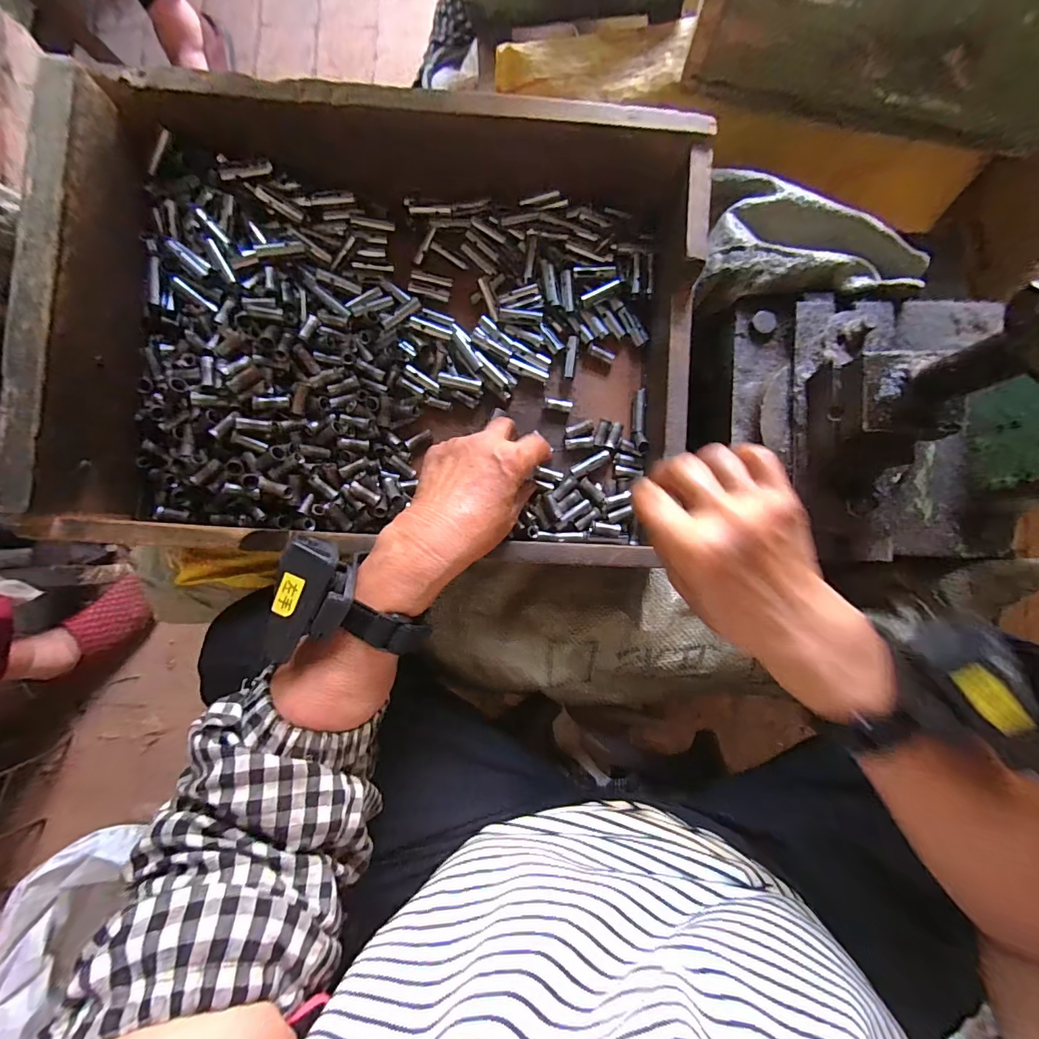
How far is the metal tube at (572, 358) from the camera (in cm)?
39.5
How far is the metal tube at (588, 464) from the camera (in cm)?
39.2
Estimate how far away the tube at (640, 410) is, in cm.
39.4
